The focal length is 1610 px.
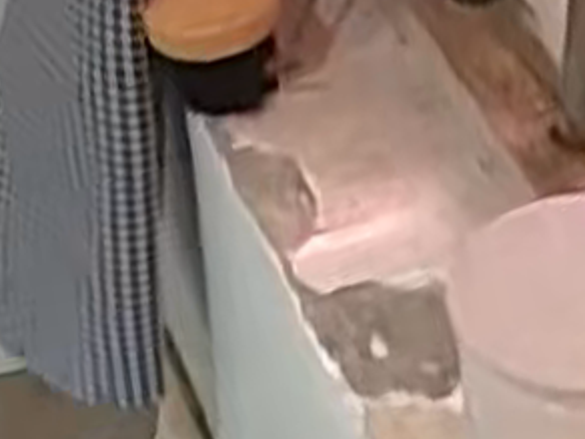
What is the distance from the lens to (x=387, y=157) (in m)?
0.811

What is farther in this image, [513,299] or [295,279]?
[295,279]

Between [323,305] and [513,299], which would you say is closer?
[513,299]

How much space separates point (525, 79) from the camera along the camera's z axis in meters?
0.799

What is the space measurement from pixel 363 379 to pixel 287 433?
0.886 ft

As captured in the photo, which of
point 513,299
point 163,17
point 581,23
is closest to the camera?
point 513,299

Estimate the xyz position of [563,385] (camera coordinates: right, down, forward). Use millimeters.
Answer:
(82, 51, 496)

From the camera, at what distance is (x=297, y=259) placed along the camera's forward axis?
752 millimetres

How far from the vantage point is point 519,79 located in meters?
0.802

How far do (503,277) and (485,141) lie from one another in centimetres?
25.0

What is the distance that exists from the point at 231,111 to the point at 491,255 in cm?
34.1

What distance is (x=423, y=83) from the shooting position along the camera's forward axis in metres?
0.853

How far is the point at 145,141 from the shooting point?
931 millimetres

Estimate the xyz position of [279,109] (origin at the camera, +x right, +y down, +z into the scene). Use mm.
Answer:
(-7, -59, 861)

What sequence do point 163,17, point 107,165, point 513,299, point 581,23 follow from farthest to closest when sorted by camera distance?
point 107,165, point 163,17, point 581,23, point 513,299

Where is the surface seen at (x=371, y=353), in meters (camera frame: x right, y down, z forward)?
(0.034, 0.058, 0.704)

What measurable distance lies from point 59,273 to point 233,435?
152 millimetres

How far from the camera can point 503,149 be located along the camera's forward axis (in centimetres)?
76.8

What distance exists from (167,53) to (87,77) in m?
0.094

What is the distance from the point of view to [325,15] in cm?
88.9

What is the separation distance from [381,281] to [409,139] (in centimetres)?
10.1

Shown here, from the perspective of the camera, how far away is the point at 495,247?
1.801 ft

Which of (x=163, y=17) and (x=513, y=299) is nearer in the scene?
(x=513, y=299)
